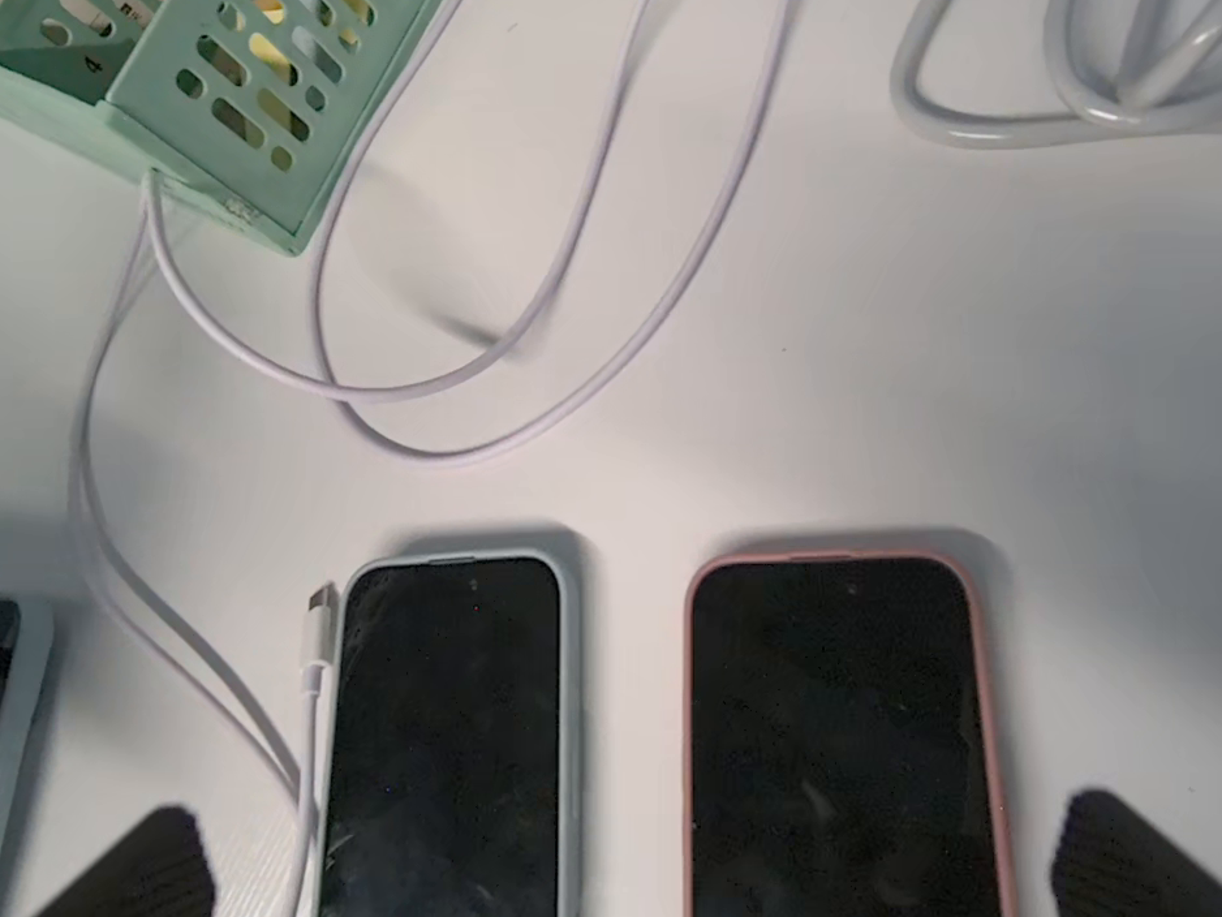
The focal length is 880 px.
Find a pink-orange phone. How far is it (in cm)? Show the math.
Location: (842, 808)
Opposite edges: (688, 821), (994, 819)
Size in pixels = sqrt((994 - 688)^2 + (821 - 819)^2) = 306 px
Real size: about 7.1 cm
Depth = focal length * real size / size in pixels = 880 * 7.1 / 306 = 20.4 cm
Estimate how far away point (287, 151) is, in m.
0.325
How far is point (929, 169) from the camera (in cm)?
26.4
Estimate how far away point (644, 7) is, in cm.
30.8
